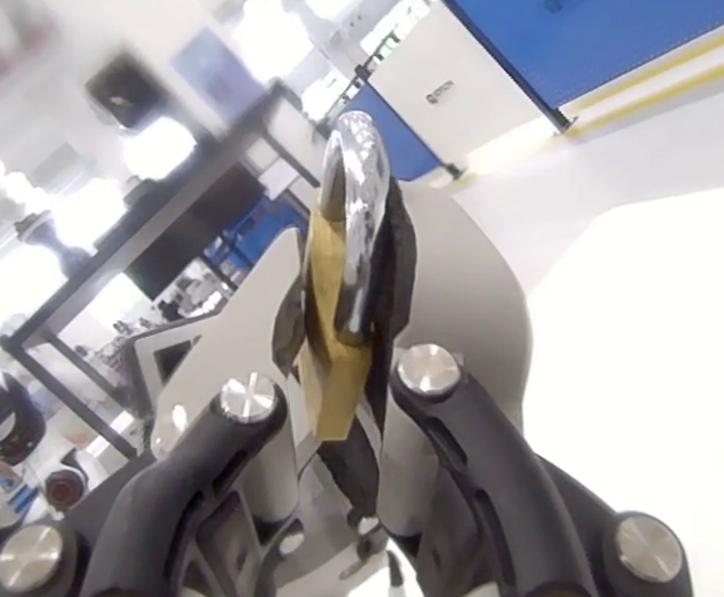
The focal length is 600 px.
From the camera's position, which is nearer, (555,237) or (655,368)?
(655,368)

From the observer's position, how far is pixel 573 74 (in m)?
3.01

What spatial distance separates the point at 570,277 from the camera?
685mm

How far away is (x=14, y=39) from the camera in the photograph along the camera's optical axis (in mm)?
3661

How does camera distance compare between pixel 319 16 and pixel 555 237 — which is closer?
pixel 555 237

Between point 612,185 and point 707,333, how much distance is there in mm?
2179

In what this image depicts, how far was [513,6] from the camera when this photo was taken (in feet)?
9.44

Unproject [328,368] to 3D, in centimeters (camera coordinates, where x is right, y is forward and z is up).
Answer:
(-0.6, 11.5, -1.3)

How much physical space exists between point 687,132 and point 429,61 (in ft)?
5.71

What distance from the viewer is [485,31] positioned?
3.15 meters

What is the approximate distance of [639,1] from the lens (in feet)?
7.90

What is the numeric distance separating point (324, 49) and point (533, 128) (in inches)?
97.79

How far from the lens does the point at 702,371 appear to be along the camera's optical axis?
42.4 cm

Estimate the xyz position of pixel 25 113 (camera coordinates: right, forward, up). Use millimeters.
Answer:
(-2473, 4274, 1354)

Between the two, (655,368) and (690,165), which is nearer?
(655,368)

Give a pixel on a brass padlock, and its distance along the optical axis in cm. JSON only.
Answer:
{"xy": [333, 357], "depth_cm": 11.3}

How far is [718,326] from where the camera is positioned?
0.44m

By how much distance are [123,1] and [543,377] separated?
2.38 m
